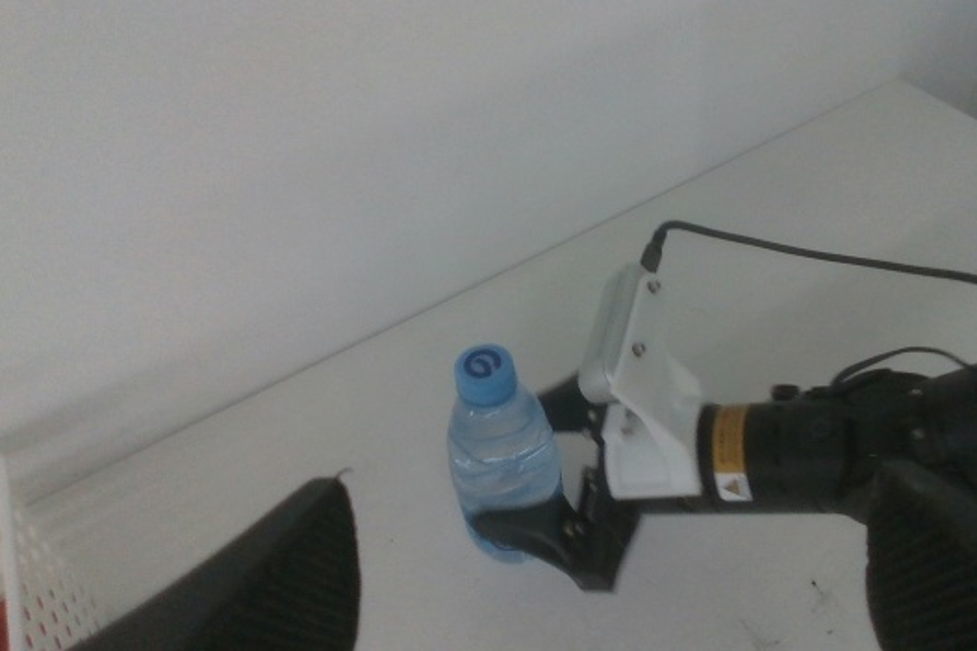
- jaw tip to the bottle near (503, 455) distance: 13 inches.
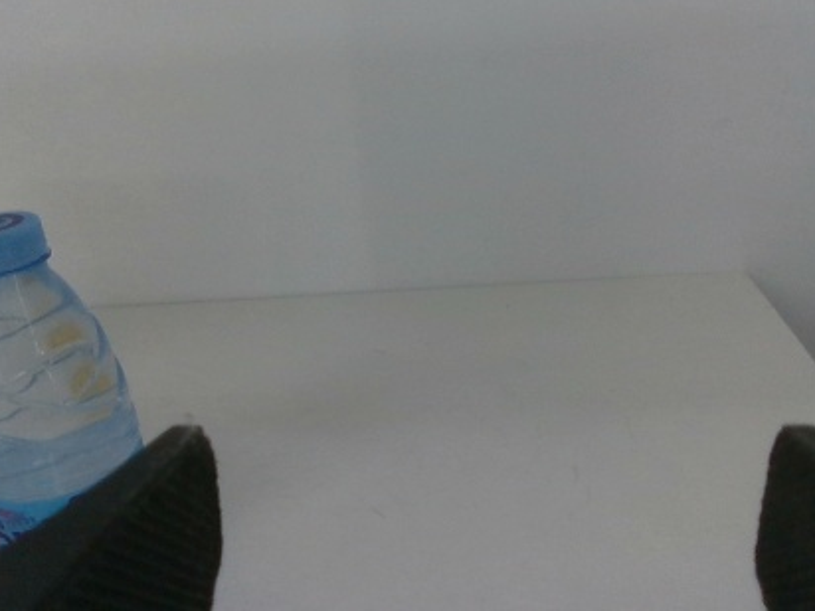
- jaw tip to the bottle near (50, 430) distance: 11 inches.
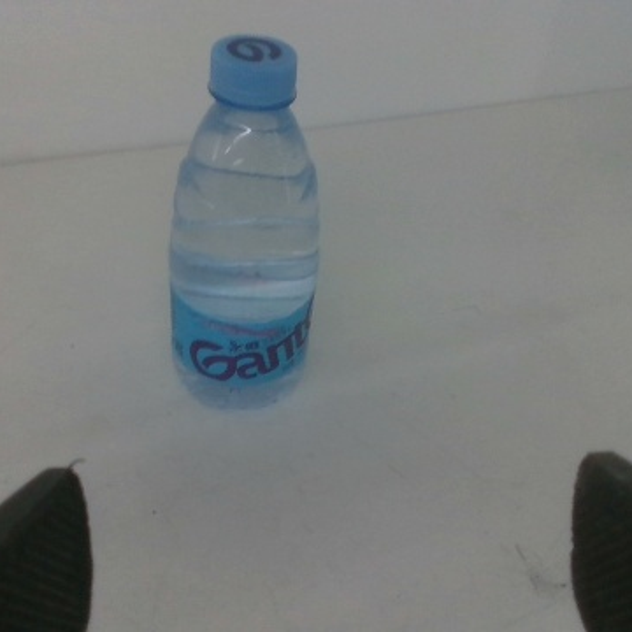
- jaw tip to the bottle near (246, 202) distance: 8 inches.
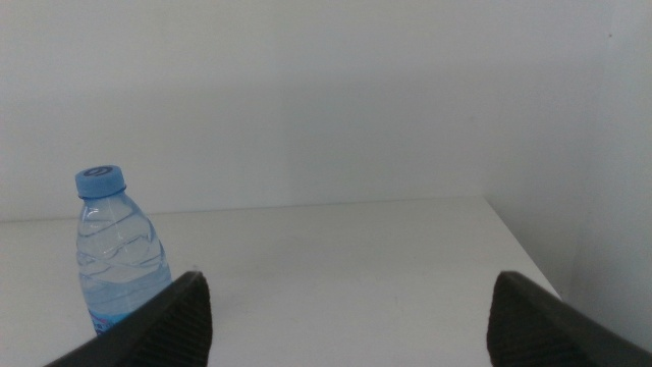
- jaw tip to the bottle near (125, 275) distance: 11 inches.
